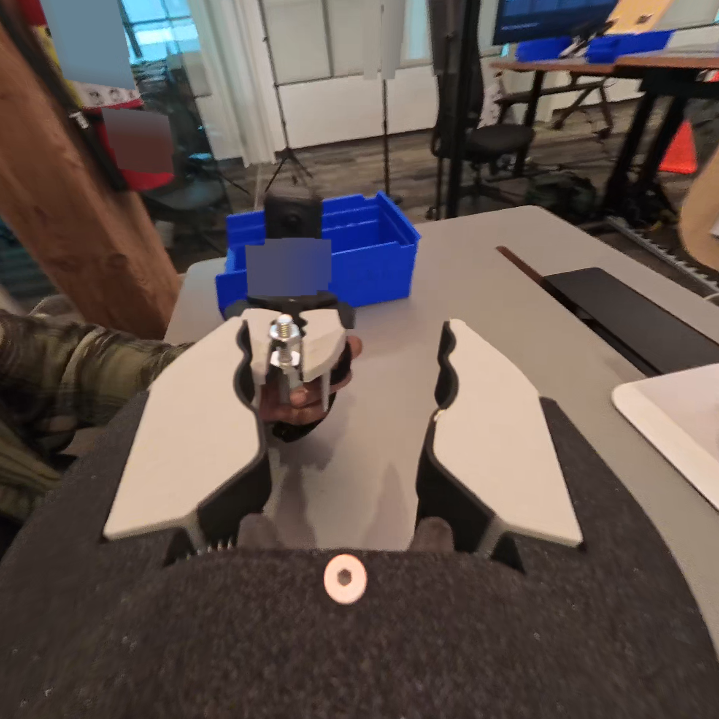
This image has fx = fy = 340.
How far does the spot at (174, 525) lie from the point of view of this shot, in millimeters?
Roughly 60mm.

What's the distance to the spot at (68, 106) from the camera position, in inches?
The camera is 20in from the spot at (68, 106).

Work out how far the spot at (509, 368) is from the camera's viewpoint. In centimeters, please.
Maybe 10cm.

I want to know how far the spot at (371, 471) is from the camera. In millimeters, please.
Estimated at 334mm.

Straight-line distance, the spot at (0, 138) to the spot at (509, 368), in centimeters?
It comes to 81cm.

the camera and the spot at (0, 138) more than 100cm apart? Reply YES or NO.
NO

